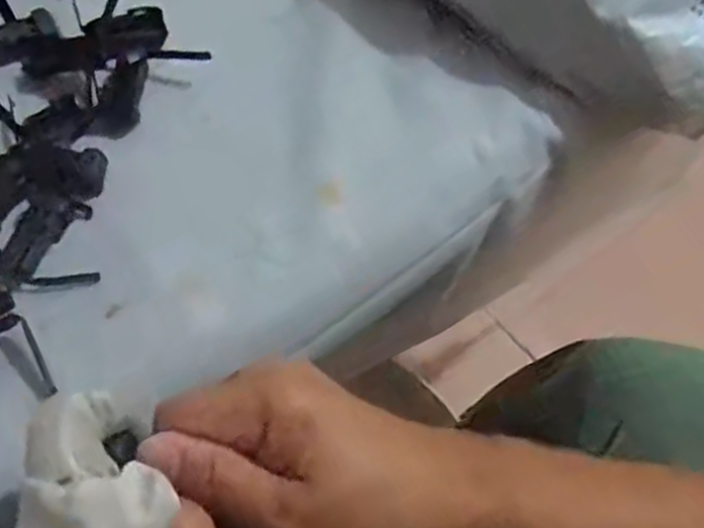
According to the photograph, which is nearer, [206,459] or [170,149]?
[206,459]

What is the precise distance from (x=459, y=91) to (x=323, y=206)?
0.103 metres

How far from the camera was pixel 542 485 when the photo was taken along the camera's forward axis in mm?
288

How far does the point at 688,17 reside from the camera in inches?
16.42

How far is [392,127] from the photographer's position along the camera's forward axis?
0.414m

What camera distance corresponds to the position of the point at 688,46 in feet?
1.366

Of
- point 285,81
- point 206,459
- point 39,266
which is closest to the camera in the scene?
point 206,459

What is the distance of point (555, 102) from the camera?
0.448 m

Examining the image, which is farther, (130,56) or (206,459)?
(130,56)

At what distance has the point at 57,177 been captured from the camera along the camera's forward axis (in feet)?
1.195

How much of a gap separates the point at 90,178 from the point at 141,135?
0.038 meters

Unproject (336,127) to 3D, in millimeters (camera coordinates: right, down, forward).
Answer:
(-10, -71, 409)

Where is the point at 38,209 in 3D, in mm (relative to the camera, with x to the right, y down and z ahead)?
(-153, -26, 354)

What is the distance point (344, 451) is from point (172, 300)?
0.132 metres

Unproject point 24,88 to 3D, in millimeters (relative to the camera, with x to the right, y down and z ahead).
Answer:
(-174, -94, 386)

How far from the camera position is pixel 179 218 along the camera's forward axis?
37.1 centimetres

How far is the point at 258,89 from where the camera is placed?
1.353 ft

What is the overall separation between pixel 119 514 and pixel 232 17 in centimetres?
30.7

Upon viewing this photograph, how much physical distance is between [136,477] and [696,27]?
34.8 cm

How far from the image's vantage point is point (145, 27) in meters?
0.417

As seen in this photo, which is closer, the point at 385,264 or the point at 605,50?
the point at 385,264

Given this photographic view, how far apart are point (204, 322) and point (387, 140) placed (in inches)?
5.42

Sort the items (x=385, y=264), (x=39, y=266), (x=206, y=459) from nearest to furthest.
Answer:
(x=206, y=459), (x=39, y=266), (x=385, y=264)
